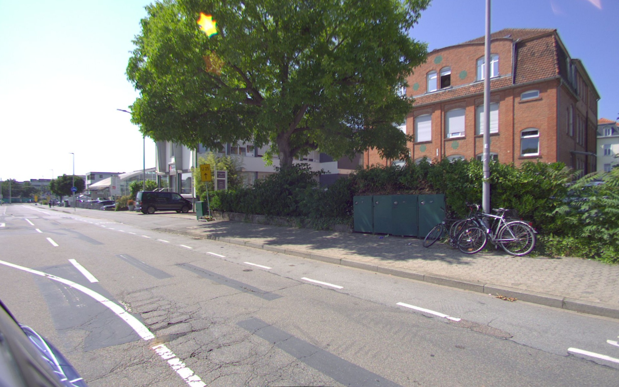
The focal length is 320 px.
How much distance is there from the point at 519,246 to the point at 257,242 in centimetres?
714

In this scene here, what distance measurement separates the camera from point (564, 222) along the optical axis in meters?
6.77

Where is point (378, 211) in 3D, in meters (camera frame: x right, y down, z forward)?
(2.36, 0.60, 10.28)

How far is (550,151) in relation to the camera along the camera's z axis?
23.2 meters

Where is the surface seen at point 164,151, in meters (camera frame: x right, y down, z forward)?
(-16.12, -4.54, 36.91)

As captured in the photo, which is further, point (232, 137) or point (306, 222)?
point (232, 137)

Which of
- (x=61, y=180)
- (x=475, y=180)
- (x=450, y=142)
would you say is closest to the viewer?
(x=475, y=180)

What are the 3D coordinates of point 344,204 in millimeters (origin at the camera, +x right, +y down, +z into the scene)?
(1401, 421, 11224)

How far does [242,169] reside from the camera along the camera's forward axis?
103ft

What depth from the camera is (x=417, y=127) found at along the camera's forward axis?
102 feet

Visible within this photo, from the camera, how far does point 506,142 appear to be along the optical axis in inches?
996

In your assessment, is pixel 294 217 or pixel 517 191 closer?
pixel 517 191

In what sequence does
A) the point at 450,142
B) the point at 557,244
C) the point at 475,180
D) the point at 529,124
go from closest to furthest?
the point at 557,244, the point at 475,180, the point at 529,124, the point at 450,142

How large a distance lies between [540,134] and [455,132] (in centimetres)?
631

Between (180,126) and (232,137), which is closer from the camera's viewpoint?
(180,126)

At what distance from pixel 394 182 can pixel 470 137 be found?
20.9 metres

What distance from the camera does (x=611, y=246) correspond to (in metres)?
6.18

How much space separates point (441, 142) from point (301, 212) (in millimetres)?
21085

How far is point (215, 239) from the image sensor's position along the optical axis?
11738mm

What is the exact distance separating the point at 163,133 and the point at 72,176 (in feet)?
231

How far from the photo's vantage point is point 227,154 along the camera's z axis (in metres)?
33.8

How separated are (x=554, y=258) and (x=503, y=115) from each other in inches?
902

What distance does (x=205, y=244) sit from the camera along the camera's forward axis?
10.8 m
